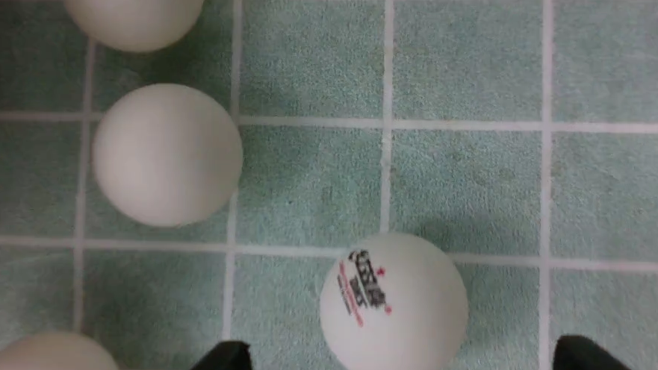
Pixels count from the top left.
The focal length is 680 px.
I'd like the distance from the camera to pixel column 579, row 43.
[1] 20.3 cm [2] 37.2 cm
1
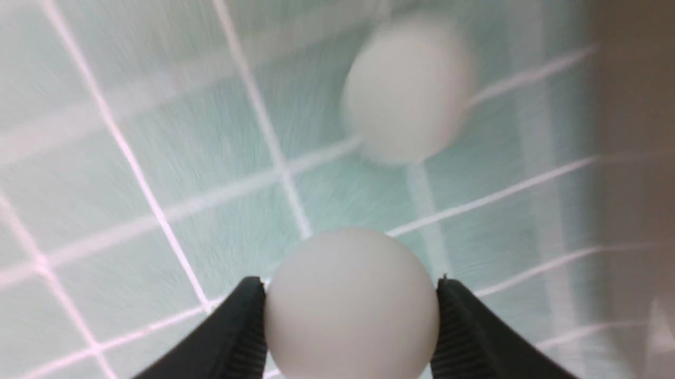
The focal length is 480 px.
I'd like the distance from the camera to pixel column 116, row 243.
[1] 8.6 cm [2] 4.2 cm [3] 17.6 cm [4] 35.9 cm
3
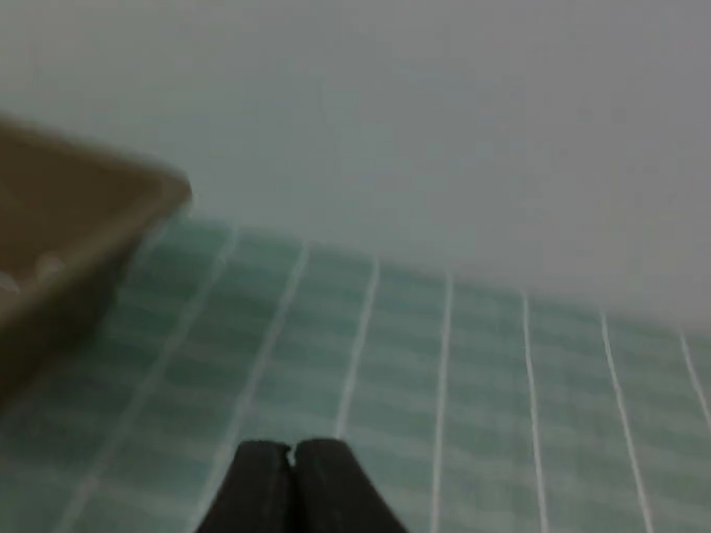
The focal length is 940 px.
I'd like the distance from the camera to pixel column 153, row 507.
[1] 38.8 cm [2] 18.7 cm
1
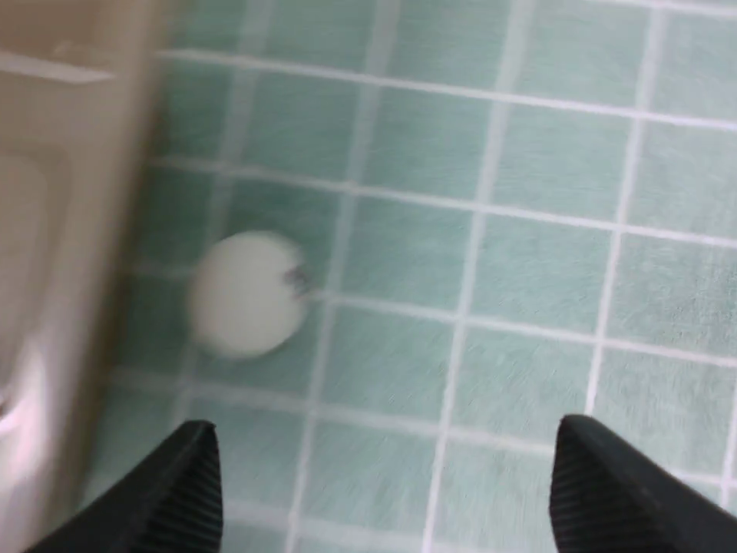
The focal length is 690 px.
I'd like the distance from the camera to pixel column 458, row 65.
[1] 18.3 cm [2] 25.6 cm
2
